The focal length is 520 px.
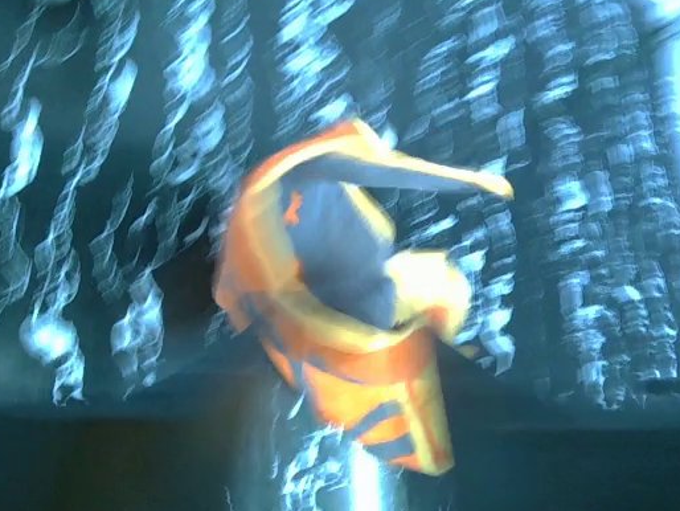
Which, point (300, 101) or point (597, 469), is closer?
point (597, 469)

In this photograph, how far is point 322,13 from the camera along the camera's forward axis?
0.474 m

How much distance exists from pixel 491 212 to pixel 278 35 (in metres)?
0.269

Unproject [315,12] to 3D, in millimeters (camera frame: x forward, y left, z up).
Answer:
(471, 23, 225)

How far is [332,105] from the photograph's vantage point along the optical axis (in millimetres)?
460

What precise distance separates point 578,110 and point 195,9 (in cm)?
46.4

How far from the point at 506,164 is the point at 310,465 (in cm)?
36.0

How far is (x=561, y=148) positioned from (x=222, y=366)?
1.952ft

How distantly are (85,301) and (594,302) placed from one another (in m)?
0.511

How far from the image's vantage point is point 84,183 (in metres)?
0.355

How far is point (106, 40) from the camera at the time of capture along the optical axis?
1.244 ft

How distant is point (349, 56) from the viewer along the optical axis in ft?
1.572

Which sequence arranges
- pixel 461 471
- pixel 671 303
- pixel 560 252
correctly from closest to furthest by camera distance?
1. pixel 461 471
2. pixel 560 252
3. pixel 671 303

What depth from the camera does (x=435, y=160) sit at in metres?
0.504

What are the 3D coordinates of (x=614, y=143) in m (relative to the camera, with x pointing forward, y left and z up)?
(0.648, -0.352, 0.143)

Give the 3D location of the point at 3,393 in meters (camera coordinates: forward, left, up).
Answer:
(0.314, 0.204, -0.084)

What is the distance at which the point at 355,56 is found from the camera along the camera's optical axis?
1.583 feet

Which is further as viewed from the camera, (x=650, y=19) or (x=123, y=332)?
(x=650, y=19)

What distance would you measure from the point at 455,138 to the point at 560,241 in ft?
0.555

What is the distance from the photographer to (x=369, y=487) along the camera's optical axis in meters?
0.411

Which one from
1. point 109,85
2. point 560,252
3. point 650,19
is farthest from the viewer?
point 650,19

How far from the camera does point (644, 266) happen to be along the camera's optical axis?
2.061ft

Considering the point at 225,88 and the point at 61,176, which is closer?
the point at 61,176
